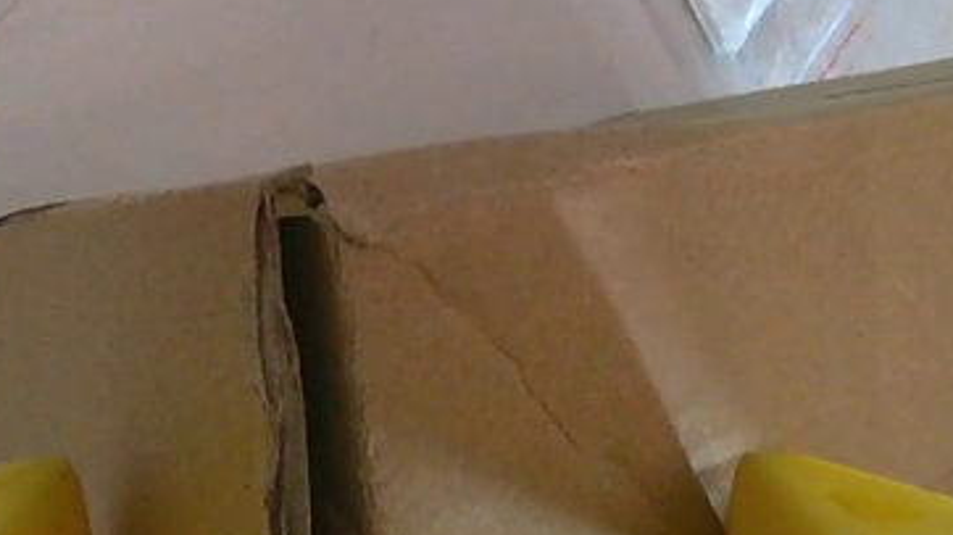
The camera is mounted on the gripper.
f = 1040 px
The tool-frame vertical offset from the gripper line to the box at 406,417 comes out to 1.2 cm up.
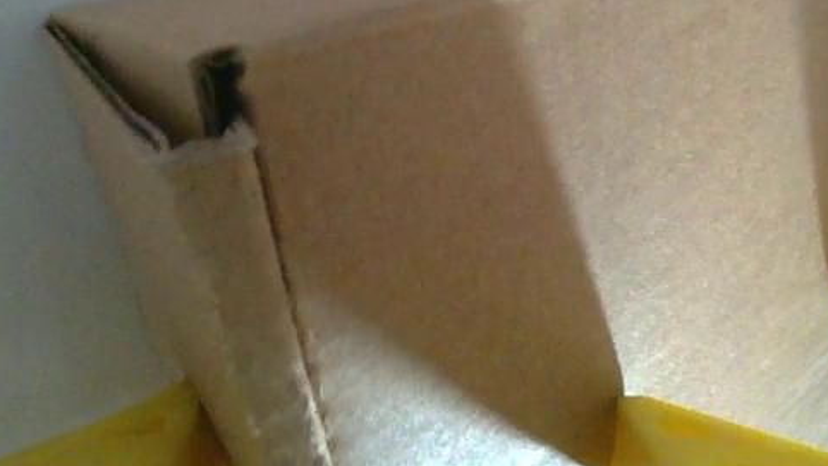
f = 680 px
The tool-frame vertical offset from the gripper line to the cardboard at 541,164 comes out to 4.2 cm up.
